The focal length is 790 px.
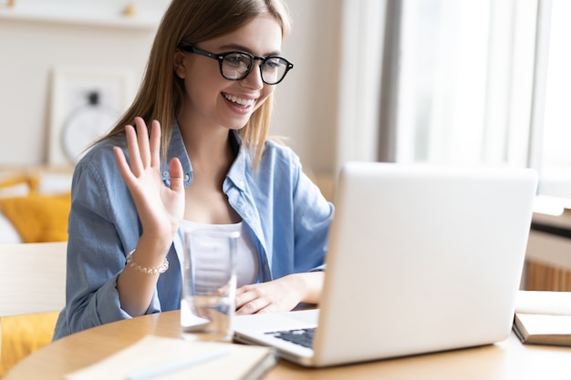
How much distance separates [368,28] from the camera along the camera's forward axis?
13.3ft

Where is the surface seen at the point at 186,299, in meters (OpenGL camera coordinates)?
(-0.12, -0.13, -0.94)

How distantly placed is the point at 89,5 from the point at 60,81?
46 cm

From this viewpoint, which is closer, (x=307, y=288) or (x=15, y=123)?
(x=307, y=288)

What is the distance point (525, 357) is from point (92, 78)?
394 cm

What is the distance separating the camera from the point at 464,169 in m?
0.93

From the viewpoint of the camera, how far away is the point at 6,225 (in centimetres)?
333

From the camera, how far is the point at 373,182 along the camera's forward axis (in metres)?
0.85

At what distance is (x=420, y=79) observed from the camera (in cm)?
366

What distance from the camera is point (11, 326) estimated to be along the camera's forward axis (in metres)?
2.28

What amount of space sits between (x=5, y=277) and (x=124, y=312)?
0.25 m

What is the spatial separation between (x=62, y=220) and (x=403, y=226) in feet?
8.80

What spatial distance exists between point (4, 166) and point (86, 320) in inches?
137

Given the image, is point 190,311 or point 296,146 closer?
point 190,311

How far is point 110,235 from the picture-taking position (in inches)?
51.7

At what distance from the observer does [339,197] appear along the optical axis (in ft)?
2.73

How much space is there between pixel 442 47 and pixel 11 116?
250 cm

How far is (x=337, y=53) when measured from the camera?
186 inches

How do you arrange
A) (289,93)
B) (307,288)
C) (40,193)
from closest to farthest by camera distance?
(307,288) → (40,193) → (289,93)

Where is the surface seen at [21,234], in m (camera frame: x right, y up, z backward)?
(-1.11, -0.19, -3.31)

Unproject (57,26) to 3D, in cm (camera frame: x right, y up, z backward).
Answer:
(-130, 93, -452)

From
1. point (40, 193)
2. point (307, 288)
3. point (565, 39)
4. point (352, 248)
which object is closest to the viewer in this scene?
point (352, 248)
